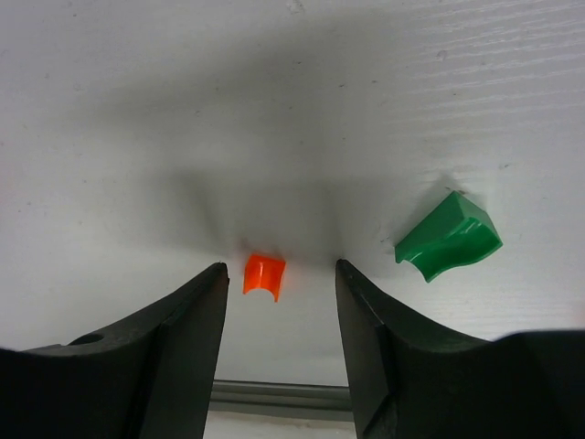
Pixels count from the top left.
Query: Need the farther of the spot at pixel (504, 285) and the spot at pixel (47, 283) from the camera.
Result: The spot at pixel (47, 283)
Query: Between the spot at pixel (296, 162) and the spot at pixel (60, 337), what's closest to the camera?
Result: The spot at pixel (296, 162)
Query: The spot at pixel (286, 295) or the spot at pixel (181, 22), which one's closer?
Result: The spot at pixel (181, 22)
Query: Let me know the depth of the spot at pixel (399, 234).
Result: 0.14 meters
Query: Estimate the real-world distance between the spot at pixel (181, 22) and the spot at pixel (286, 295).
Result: 0.11 meters
